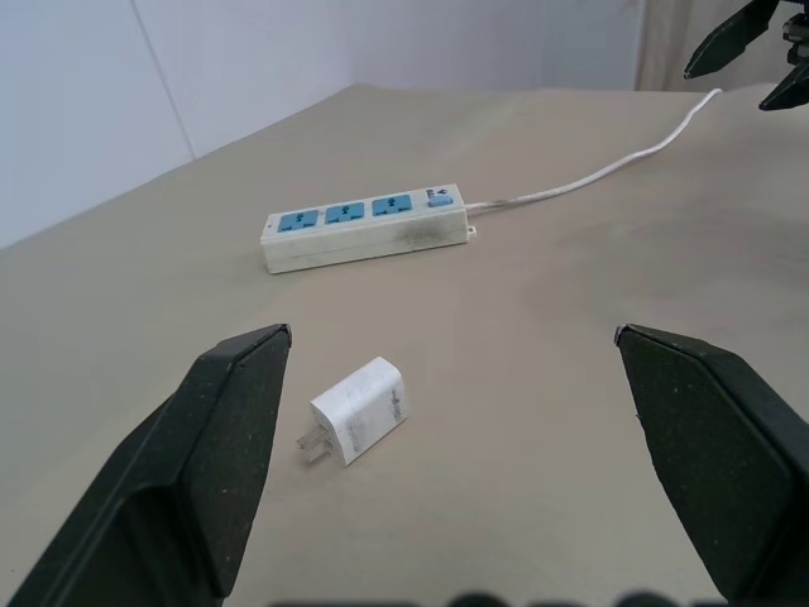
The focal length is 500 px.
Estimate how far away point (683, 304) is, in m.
0.313
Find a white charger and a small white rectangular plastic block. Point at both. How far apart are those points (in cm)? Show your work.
White charger: at (363, 407), depth ~ 24.1 cm
Small white rectangular plastic block: at (402, 221), depth ~ 39.5 cm
Offset across the image ~ 11.7 cm
Depth offset = 39.5 - 24.1 = 15.4 cm
Distance = sqrt(offset across the image**2 + depth offset**2) = sqrt(11.7**2 + 15.4**2) = 19.3 cm
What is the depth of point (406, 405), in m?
0.261
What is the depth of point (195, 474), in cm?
6.1
